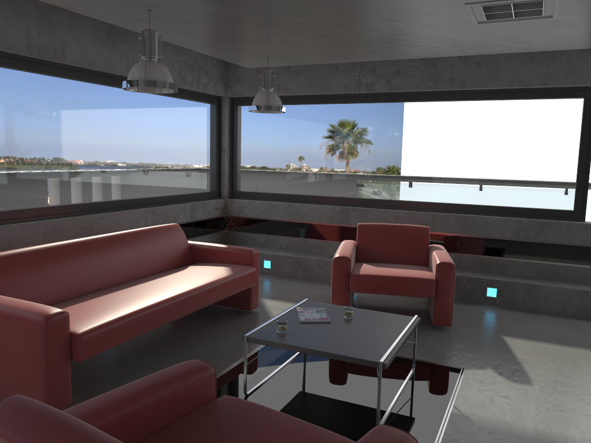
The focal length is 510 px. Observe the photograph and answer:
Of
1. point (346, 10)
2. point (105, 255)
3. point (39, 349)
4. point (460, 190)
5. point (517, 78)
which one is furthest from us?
point (460, 190)

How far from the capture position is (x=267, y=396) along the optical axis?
3.49 m

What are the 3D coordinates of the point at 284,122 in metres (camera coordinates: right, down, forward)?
(-0.16, -1.41, 7.29)

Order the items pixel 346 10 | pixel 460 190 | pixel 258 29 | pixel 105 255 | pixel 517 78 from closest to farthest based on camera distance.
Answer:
1. pixel 346 10
2. pixel 258 29
3. pixel 105 255
4. pixel 517 78
5. pixel 460 190

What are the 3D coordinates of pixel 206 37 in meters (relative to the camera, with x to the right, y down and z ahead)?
(-0.78, -1.61, 4.47)

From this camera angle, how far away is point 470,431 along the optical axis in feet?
10.2

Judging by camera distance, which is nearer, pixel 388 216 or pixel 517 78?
pixel 517 78

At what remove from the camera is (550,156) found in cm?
590

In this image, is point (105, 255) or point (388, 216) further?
point (388, 216)

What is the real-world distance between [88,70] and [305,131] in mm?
2975

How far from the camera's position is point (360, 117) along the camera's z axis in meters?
6.81

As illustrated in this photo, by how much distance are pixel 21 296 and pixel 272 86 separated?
3.06m

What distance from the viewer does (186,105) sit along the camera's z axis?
6.86m

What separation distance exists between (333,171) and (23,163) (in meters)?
3.82

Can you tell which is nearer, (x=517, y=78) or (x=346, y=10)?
(x=346, y=10)

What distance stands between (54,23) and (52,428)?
443cm

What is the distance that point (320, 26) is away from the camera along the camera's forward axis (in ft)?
13.1

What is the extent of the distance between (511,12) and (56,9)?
396 centimetres

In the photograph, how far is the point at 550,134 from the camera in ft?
19.3

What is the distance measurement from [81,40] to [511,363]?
16.2 feet

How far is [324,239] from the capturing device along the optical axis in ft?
23.0

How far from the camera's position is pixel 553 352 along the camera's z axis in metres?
4.41

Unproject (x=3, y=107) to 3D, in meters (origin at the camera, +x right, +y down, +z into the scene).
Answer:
(-2.58, -1.01, 4.52)
